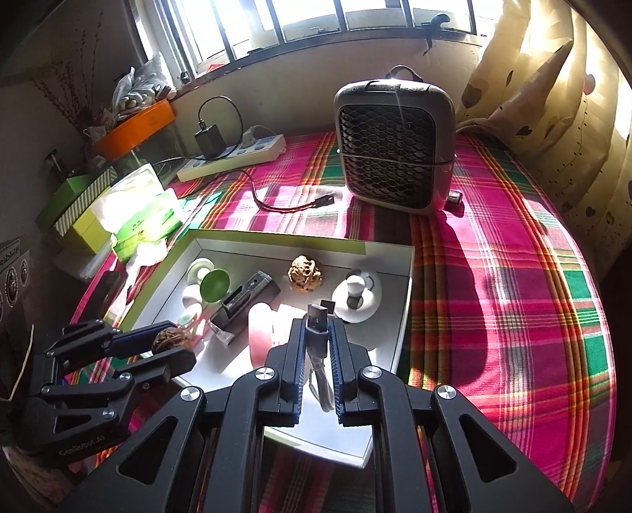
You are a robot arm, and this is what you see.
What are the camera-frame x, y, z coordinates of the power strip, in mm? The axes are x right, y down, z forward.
[-84, -202, 391]
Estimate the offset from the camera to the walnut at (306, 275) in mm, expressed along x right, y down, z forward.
[-6, 8, 184]
